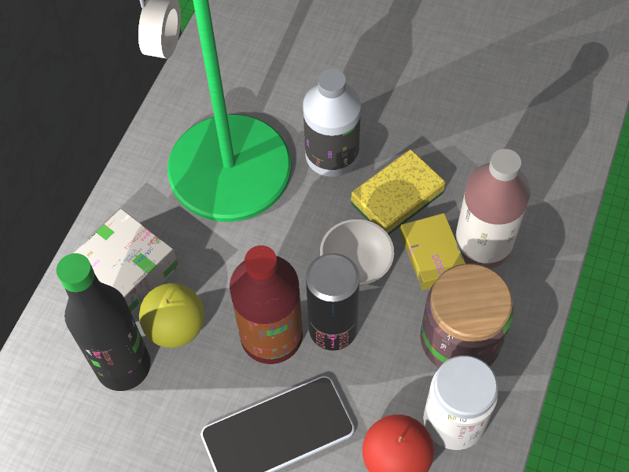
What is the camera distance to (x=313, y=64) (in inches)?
49.68

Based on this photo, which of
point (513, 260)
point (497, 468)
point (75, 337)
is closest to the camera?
point (75, 337)

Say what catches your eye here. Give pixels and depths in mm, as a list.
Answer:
- sponge (398, 192): 1139 mm

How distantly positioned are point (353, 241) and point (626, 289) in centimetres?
89.6

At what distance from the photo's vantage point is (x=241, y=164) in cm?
117.4

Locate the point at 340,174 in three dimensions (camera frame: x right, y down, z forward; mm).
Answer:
(31, -74, 1179)

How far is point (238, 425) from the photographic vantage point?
102.7 cm

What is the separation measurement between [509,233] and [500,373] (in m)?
0.150

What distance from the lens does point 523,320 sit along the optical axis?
3.565 feet

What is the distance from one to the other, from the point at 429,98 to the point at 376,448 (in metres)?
0.473

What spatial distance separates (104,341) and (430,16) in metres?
0.633

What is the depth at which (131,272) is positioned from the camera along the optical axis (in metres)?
1.074

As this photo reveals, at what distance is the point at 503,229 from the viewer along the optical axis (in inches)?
40.84

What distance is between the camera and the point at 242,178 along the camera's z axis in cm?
116.5

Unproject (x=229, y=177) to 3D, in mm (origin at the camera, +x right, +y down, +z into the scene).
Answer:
(-100, -69, 1166)

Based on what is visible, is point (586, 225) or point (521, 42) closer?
point (586, 225)

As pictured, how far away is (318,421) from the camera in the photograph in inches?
40.45

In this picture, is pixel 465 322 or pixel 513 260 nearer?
pixel 465 322
